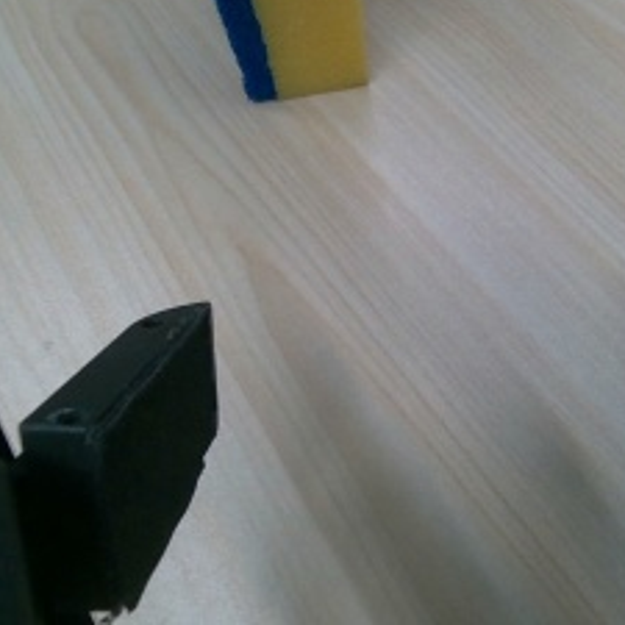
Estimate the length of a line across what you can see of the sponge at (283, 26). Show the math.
Real span ~ 3.3 cm
Opposite edges: (226, 31), (362, 20)
Span in pixels = sqrt((362 - 226)**2 + (31 - 20)**2) = 136 px
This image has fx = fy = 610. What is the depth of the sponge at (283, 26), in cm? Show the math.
Distance from the camera = focal length * real span / span in pixels = 610 * 3.3 / 136 = 14.8 cm
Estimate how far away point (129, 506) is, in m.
0.067
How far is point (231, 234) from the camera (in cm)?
15.4
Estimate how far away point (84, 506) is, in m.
0.062
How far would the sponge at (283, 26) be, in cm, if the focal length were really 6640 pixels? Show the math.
Distance from the camera = focal length * real span / span in pixels = 6640 * 3.3 / 136 = 161.1 cm
